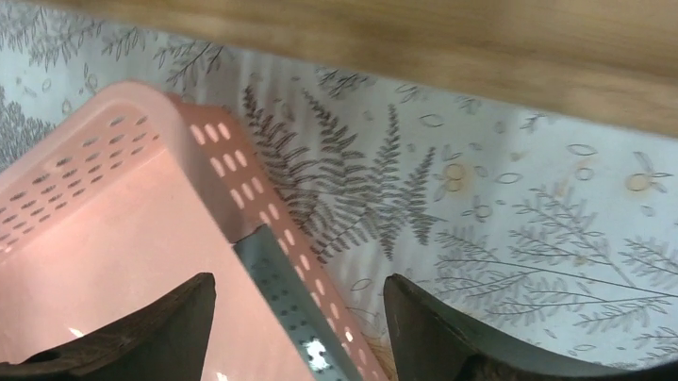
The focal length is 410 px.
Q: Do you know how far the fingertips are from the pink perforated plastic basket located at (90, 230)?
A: 0.16 m.
